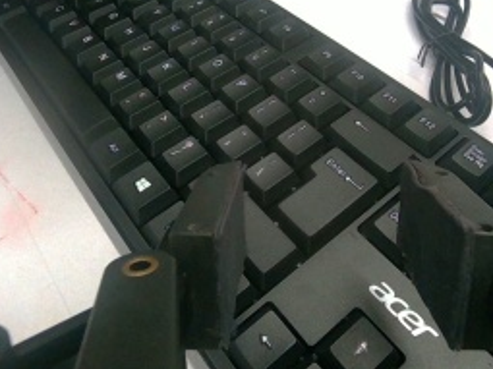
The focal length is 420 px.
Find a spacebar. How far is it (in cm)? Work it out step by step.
Pixel: (87, 118)
Opposite edges: (43, 87), (71, 66)
Span in pixels = √((71 − 43)² + (87 − 66)²) = 35 px
Actual span ≈ 1.6 cm
Distance = focal length × actual span / span in pixels = 420 × 1.6 / 35 = 19.2 cm
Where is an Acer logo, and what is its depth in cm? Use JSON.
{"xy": [410, 319], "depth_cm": 12.4}
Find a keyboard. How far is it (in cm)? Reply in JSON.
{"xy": [182, 80], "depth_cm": 19.0}
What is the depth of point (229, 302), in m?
0.081
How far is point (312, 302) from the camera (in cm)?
12.8
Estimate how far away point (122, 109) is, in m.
0.177
